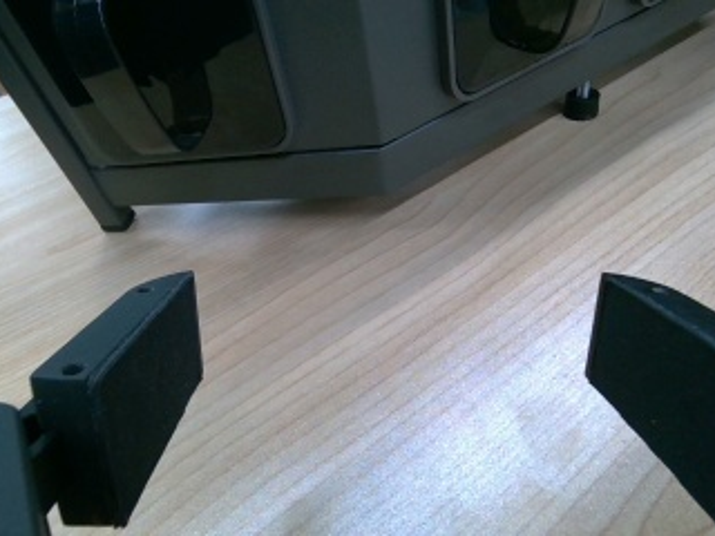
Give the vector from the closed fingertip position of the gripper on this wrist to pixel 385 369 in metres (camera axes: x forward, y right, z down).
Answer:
(0.022, 0.000, 0.021)

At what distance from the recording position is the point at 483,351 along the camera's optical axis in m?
0.14

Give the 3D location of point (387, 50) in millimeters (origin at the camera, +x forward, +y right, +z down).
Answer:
(138, 9, -62)

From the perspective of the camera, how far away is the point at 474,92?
0.519ft

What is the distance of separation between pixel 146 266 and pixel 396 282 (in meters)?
0.10

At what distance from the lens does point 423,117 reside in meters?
0.16

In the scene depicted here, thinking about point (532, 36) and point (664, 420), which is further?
point (532, 36)

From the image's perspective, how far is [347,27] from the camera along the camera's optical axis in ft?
0.43

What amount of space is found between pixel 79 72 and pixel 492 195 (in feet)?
0.45

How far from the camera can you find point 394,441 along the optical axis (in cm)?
12.1

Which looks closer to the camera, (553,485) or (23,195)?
(553,485)

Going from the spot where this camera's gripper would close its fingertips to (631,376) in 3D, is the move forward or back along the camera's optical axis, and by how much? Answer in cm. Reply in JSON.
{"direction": "back", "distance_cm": 3.2}

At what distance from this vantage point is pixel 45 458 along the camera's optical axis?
2.40 inches

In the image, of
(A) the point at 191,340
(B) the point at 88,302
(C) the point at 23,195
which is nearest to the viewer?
(A) the point at 191,340

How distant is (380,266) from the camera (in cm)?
16.5

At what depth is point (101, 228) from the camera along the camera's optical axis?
0.20 m

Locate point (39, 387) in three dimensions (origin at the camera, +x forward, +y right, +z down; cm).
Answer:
(6.2, -4.2, 1.6)

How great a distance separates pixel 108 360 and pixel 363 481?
7.1 cm

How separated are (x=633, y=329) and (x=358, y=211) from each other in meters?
0.12

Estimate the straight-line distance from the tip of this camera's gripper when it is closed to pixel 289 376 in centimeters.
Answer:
4.4

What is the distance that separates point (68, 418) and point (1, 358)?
0.13 m

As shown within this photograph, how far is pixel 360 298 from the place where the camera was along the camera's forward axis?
0.512 ft

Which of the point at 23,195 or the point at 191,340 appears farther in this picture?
the point at 23,195

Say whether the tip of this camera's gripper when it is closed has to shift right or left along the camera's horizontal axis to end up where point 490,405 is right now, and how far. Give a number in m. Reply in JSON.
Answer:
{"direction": "right", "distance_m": 0.026}

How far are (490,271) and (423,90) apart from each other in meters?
0.06

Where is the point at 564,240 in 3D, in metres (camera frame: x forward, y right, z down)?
(0.161, 0.068, -0.009)

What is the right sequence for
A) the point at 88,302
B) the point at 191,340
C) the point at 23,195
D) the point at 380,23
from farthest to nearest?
the point at 23,195, the point at 88,302, the point at 380,23, the point at 191,340
